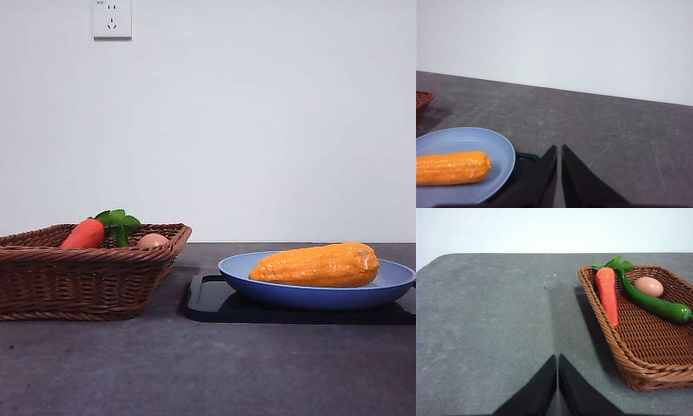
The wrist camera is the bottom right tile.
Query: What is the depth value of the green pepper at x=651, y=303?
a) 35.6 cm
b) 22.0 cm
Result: a)
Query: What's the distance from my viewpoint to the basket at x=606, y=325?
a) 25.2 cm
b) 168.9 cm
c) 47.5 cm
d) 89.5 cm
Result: a)
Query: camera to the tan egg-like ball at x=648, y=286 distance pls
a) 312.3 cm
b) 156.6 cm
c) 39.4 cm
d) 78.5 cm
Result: c)
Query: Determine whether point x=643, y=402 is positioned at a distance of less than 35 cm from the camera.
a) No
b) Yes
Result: b)
